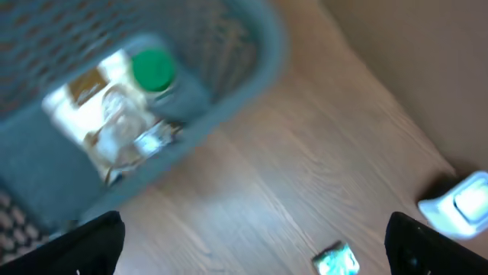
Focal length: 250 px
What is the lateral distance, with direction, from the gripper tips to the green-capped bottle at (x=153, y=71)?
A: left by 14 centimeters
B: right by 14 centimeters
A

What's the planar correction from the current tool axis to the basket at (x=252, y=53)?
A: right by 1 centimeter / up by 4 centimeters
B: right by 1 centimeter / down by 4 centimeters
A

